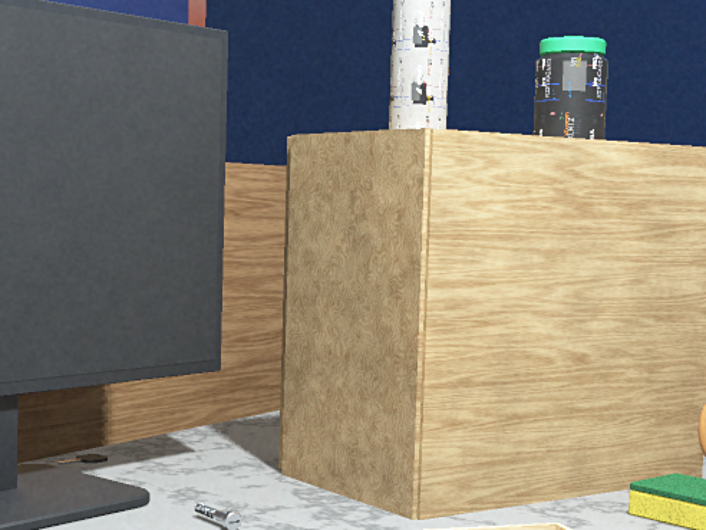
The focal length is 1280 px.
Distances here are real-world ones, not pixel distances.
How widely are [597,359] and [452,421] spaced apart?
0.173 m

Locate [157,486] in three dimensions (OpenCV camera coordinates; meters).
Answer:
(-0.174, 0.197, 1.131)

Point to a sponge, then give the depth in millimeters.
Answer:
(700, 504), 1044 millimeters

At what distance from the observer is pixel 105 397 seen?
5.228 feet

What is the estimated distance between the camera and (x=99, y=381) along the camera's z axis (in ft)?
3.645

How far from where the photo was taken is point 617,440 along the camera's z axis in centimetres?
118.1

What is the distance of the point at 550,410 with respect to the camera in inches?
44.39

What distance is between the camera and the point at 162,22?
1.149 metres

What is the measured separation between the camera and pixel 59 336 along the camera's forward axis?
3.519 ft

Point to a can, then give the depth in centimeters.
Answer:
(419,59), 118.1 centimeters

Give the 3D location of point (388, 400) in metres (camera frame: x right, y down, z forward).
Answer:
(0.029, 0.112, 1.070)

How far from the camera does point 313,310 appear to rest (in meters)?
1.156

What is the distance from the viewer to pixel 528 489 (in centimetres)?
111.8
